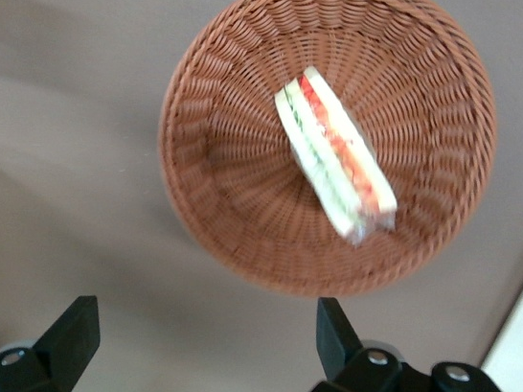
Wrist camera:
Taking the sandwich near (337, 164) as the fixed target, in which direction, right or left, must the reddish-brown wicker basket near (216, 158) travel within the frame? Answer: Right
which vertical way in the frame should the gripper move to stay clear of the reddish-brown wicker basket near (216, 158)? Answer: Down
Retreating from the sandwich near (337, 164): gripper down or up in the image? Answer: Down
